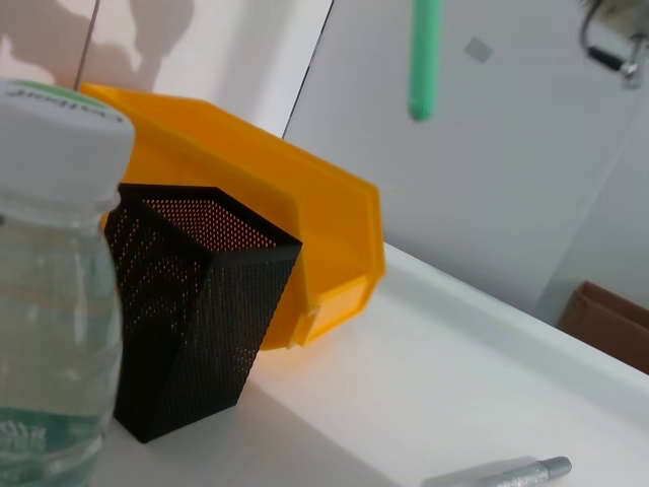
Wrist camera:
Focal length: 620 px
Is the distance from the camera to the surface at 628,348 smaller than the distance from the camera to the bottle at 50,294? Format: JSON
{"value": false}
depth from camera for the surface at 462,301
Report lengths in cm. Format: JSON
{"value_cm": 71.0}
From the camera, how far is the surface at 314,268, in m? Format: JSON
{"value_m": 0.488}
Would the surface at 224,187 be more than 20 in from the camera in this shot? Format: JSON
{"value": false}
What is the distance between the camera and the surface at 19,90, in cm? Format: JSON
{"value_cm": 12.6}
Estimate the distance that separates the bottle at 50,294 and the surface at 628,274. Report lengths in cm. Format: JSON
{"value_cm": 289.1}
